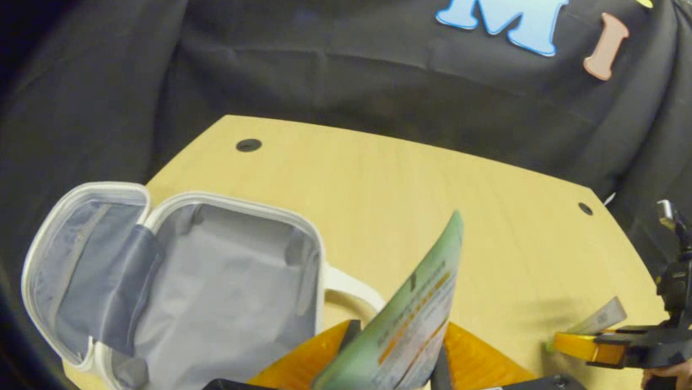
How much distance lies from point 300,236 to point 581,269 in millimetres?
520

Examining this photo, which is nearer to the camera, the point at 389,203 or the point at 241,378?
the point at 241,378

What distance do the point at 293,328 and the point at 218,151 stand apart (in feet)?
1.72

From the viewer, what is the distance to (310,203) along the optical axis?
1.605ft

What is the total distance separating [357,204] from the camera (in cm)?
49.3

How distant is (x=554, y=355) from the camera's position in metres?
0.22

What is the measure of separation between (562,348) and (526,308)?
3.92 inches

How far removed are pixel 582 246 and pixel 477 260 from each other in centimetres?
31.3

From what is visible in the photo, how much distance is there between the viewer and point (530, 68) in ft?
1.72

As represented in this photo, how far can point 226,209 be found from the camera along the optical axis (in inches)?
14.35

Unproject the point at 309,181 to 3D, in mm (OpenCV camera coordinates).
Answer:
(-75, -32, 546)

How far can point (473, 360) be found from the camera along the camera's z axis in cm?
8.1

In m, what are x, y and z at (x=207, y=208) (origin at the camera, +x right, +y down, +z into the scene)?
(-0.212, 0.021, 0.372)

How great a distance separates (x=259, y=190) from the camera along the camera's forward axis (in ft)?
1.68

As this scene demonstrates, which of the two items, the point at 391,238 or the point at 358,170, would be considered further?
the point at 358,170

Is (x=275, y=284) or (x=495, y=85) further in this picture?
(x=495, y=85)

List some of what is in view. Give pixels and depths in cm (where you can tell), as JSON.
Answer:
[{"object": "flat green-and-white sachet", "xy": [404, 319]}, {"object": "wooden table", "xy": [391, 184], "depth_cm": 55.8}]

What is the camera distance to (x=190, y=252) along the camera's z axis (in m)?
0.35
